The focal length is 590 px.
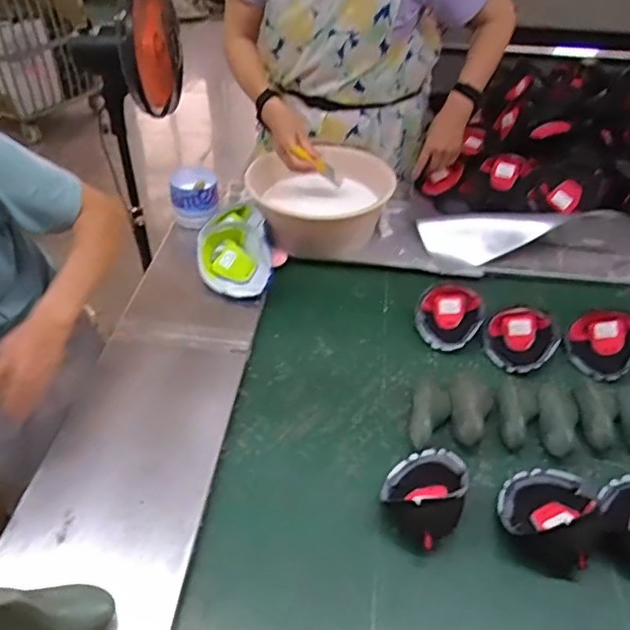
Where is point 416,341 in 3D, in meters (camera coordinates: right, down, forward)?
(0.187, 0.048, 1.096)

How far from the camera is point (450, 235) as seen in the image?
1235 millimetres

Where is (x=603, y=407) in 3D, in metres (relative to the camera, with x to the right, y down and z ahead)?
(0.464, 0.149, 0.956)

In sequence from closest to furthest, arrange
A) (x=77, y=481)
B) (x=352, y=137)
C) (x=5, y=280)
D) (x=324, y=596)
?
(x=324, y=596) → (x=77, y=481) → (x=5, y=280) → (x=352, y=137)

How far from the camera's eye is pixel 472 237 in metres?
1.241

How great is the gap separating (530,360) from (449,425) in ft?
0.694

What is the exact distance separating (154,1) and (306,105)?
1.547ft

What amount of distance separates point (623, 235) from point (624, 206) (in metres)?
0.063

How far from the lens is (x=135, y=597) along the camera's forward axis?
70.2cm

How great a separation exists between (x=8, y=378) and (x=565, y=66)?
143.6 centimetres

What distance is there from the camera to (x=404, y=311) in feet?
3.764

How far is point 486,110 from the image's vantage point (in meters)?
1.434

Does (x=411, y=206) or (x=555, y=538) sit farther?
(x=411, y=206)

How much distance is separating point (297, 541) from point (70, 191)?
0.650 metres

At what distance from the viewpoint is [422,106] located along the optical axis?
4.406 ft

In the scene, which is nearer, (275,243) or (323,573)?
(323,573)

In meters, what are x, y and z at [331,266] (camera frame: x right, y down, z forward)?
(0.033, -0.101, 1.232)

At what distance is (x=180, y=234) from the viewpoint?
1.286 metres

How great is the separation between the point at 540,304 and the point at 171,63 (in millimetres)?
1040

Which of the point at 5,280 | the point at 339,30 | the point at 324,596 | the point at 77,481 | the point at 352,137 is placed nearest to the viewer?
the point at 324,596

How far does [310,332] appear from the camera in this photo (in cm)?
109.7

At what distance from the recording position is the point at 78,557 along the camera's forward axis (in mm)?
737

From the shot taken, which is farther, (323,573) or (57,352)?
(57,352)
